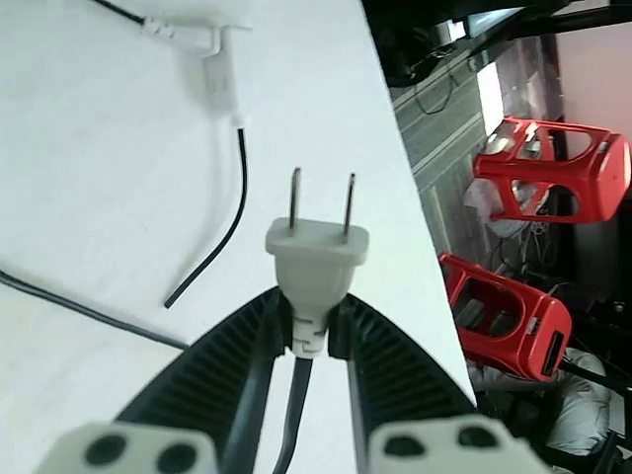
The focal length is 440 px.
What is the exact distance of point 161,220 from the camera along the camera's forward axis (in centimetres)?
27.1

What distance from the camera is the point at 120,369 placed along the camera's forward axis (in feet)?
0.90

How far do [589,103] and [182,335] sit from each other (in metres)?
2.67

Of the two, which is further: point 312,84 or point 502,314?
point 502,314

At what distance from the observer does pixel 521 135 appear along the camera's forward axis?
206.8 centimetres

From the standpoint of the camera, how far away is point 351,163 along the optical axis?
368 millimetres

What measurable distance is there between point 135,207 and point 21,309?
7.8 cm

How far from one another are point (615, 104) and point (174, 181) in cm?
265.3

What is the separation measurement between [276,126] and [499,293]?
176.0 centimetres

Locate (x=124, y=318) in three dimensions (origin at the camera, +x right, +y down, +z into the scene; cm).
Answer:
(-12.1, 4.9, 26.9)

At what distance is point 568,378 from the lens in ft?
5.52

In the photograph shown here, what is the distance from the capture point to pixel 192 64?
265mm

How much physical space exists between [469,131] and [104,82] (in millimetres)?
1848

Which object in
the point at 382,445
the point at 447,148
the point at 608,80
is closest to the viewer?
the point at 382,445

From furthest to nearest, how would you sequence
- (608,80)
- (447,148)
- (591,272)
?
1. (591,272)
2. (608,80)
3. (447,148)

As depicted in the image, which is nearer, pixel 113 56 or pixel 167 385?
pixel 167 385

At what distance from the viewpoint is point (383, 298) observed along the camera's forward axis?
1.415 ft

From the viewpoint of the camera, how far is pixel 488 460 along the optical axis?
70 mm

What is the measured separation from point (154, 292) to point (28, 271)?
69 millimetres

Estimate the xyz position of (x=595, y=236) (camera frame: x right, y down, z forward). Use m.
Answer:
(1.558, -0.005, 2.580)

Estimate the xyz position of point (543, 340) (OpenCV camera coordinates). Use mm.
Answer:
(781, 369, 1606)

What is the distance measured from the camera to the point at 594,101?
2.35m

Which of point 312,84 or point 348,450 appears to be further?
point 348,450
